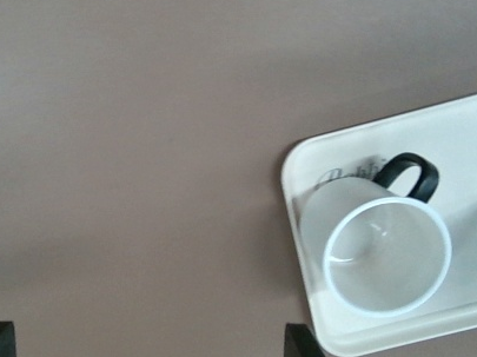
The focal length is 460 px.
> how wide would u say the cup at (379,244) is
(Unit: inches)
Close to 3.7 inches.
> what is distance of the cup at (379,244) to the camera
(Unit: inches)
Estimated at 16.6 inches.
